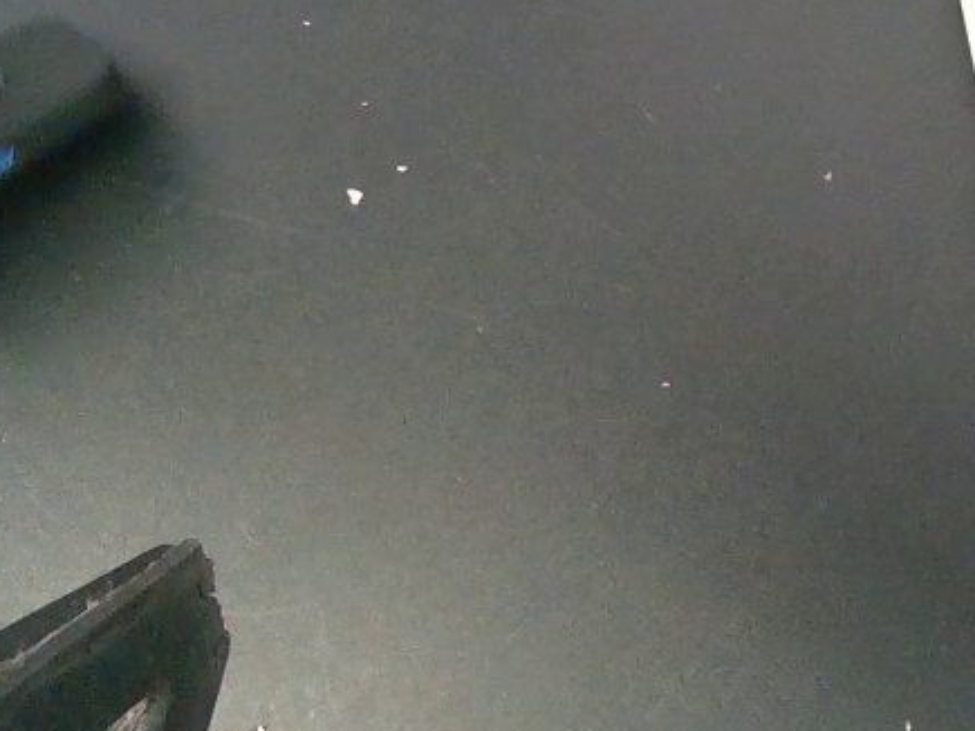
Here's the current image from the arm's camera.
Input: Does aligning the hand with the black phone case seen at (21, 95) involve moving right? Return a boolean.
Output: False
Input: In the direction the fingers point, how far is the black phone case seen at (21, 95) ahead of the jaws?
Output: 8.7 inches
